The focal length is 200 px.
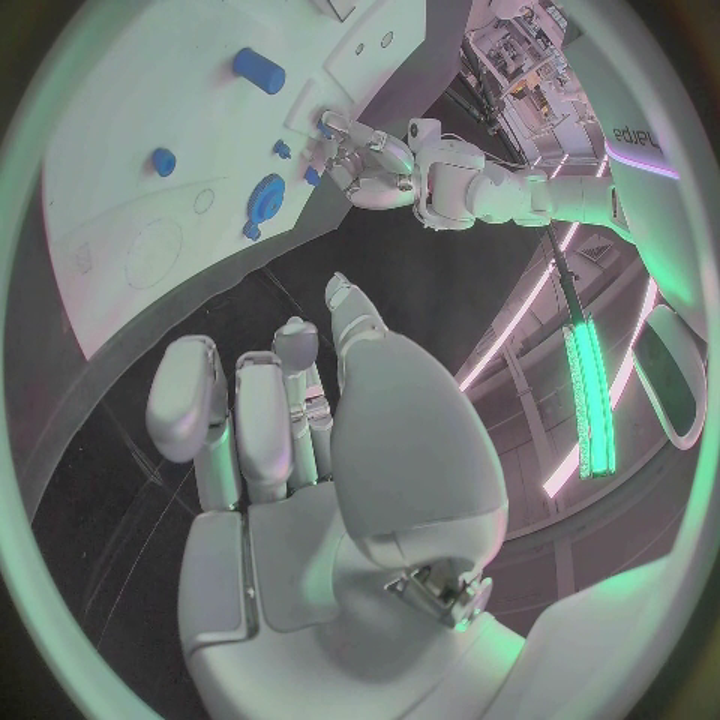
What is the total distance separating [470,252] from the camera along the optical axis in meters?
1.112

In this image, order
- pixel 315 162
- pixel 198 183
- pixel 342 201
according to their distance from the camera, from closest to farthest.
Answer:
pixel 198 183, pixel 315 162, pixel 342 201

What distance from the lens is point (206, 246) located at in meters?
0.192

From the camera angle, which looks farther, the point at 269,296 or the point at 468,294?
the point at 468,294

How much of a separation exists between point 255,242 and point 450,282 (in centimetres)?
119.6

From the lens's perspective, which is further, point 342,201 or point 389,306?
point 389,306

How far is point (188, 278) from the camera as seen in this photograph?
194 millimetres

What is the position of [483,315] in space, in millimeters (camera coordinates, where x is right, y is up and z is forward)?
(920, 248, 1242)

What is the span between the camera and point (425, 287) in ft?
3.849

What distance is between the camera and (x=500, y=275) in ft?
3.810

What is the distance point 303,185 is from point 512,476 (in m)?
3.368

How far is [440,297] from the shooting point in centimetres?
119.9

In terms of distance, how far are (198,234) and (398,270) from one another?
1.103m

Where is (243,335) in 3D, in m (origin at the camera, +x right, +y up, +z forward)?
(-0.422, 0.075, 0.712)

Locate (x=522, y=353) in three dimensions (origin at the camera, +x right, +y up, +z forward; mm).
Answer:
(2534, 76, 2404)

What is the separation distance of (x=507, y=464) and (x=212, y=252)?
3408mm

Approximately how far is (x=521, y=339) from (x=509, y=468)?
5.052 ft

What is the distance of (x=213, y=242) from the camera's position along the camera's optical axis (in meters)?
0.200

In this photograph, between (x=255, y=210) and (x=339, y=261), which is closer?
(x=255, y=210)

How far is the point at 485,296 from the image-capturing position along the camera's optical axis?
1.203 metres

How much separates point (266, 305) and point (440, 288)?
3.304 ft

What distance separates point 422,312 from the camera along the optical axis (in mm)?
1223

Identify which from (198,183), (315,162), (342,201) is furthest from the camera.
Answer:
(342,201)
